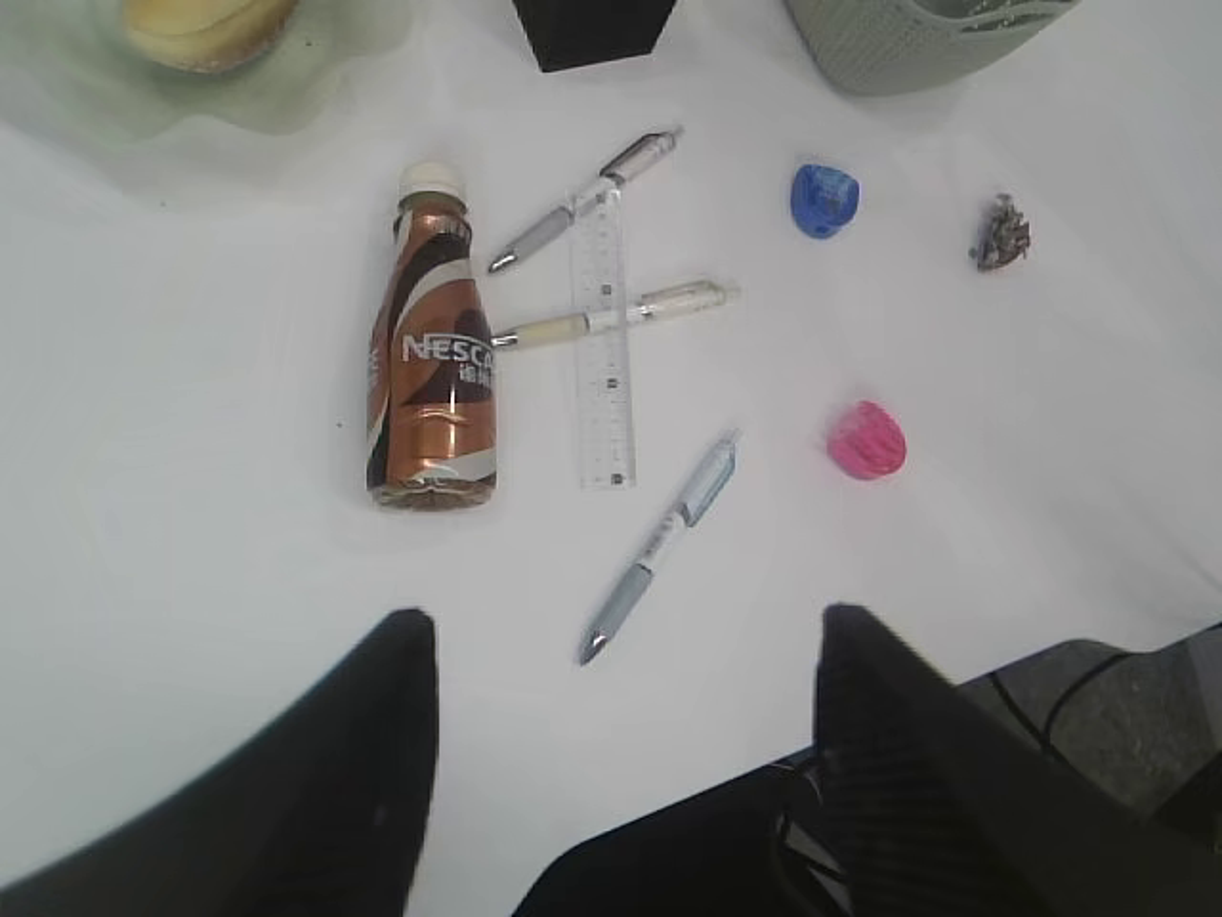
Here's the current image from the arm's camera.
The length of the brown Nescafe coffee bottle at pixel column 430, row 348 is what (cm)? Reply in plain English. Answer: The overall length of the brown Nescafe coffee bottle at pixel column 430, row 348 works out to 16.5 cm.
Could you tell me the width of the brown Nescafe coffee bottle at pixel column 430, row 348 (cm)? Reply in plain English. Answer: A gripper closing on the brown Nescafe coffee bottle at pixel column 430, row 348 needs an opening of about 5.2 cm.
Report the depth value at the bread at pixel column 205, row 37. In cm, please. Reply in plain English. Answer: The bread at pixel column 205, row 37 is at a depth of 42.5 cm.
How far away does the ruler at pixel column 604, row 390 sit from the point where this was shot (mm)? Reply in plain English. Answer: From the lens, the ruler at pixel column 604, row 390 is about 485 mm away.
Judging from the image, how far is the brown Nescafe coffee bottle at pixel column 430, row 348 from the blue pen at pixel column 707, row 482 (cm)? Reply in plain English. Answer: distance from the brown Nescafe coffee bottle at pixel column 430, row 348 to the blue pen at pixel column 707, row 482 is roughly 16.0 cm
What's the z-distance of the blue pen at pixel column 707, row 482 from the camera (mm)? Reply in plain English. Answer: The blue pen at pixel column 707, row 482 is at a depth of 483 mm.
